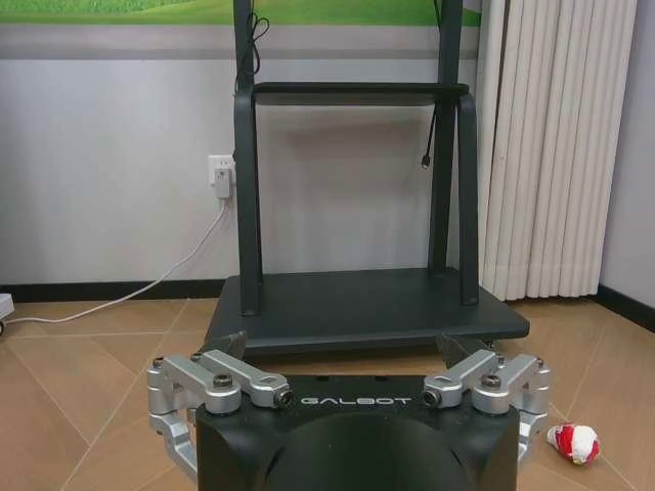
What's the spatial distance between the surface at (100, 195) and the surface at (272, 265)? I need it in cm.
53.7

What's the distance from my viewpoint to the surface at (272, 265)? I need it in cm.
123.8

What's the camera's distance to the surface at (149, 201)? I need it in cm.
117.1

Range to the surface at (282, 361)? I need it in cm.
88.9

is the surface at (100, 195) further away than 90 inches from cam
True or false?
False.

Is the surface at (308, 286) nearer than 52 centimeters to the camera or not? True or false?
False.

